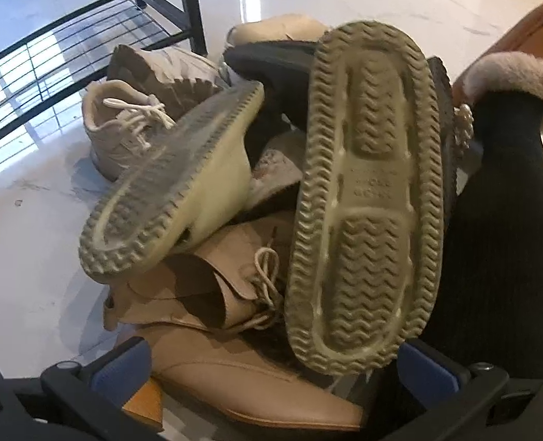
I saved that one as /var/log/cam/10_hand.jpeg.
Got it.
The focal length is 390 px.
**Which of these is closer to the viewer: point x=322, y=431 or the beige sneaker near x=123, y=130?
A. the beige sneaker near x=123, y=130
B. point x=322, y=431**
B.

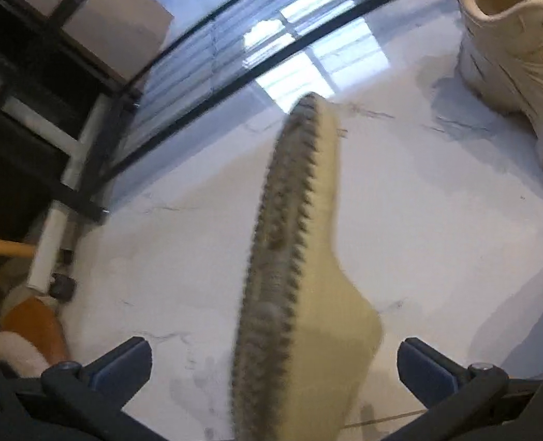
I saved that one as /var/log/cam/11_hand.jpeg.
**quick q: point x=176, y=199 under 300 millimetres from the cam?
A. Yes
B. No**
B.

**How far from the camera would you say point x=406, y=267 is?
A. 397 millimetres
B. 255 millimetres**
B.

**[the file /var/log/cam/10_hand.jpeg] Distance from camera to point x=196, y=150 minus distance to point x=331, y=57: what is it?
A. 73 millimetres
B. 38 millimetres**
B.

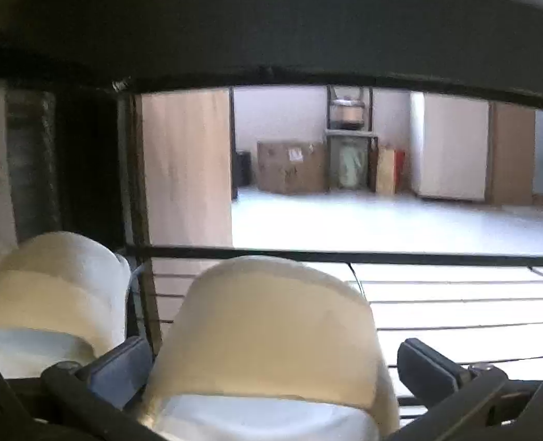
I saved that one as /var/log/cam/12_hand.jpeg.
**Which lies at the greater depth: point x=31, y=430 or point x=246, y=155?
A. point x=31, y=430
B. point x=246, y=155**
B.

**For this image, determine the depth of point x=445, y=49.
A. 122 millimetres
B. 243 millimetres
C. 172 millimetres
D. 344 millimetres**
B.

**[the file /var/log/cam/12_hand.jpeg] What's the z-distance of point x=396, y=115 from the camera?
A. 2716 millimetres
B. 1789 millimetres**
A.

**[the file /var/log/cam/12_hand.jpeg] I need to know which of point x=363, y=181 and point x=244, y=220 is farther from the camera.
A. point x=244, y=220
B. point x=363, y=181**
B.

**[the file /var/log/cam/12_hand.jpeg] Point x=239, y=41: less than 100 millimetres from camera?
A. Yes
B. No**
B.

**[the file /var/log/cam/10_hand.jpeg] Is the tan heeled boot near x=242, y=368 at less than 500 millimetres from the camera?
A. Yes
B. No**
A.

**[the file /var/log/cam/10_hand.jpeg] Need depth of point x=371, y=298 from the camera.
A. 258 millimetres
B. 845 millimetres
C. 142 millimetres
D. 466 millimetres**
A.

